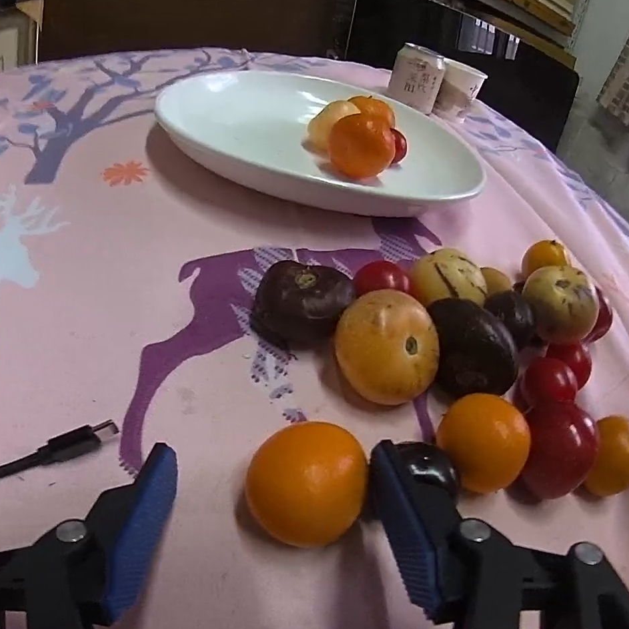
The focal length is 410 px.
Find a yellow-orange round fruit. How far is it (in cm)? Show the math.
Position in the image: (384, 337)
Edges: (361, 296), (412, 398)
Size in pixels = √((412 - 361)² + (398 - 296)²) = 114 px
Physical size ≈ 4.3 cm
Depth = focal length · physical size / size in pixels = 410 · 4.3 / 114 = 15.5 cm
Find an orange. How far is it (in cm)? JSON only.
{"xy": [306, 481], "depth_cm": 10.7}
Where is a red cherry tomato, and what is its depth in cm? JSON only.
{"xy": [562, 457], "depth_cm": 12.3}
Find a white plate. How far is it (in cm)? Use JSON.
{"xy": [239, 123], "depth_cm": 29.9}
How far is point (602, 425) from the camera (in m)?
0.14
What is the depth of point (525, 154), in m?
0.42
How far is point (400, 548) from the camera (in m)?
0.09
